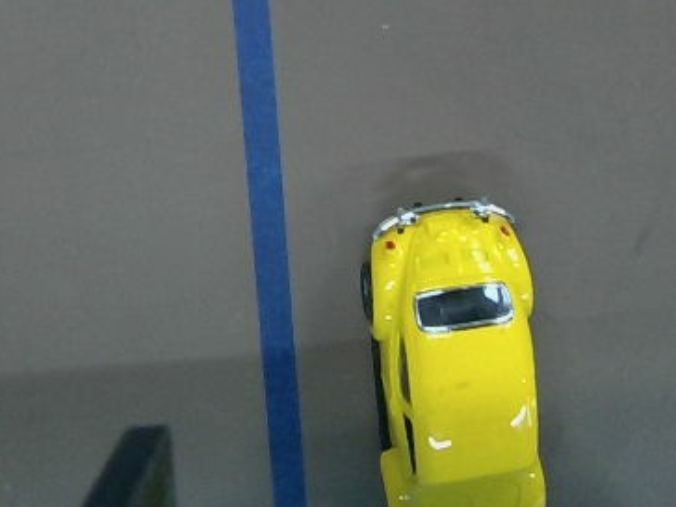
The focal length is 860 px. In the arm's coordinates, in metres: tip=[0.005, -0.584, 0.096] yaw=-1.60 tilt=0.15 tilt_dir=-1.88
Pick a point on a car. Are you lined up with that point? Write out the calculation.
Car: pixel (446, 273)
Spot straight below the gripper: (368, 299)
Offset right in the image ≈ 0.020 m
Offset up in the image ≈ 0.009 m
Image right, in the arm's axes = (cos(yaw), sin(yaw)) = (cos(-1.60), sin(-1.60)) = (-0.029, -1.000)
Image up, in the arm's axes = (-sin(yaw), cos(yaw)) = (1.000, -0.029)
Move = offset right × image right + offset up × image up = 0.020 × (-0.029, -1.000) + 0.009 × (1.000, -0.029) = (0.008, -0.020) m
Goal = tip + move = (0.005, -0.584) + (0.008, -0.020) = (0.013, -0.604) m
Distance to move = √(0.008² + (-0.020)²) = 0.022 m
Lined up (within 0.02 m)? 0.022 ≥ 0.02, so no
